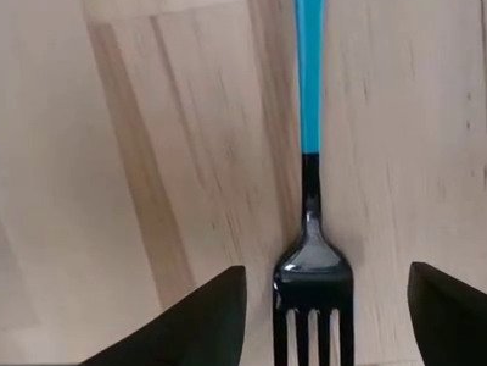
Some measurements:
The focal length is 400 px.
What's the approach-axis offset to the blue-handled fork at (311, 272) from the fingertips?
About 1.0 centimeters.

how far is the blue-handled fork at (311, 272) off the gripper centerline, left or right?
0.4 centimeters to the left.

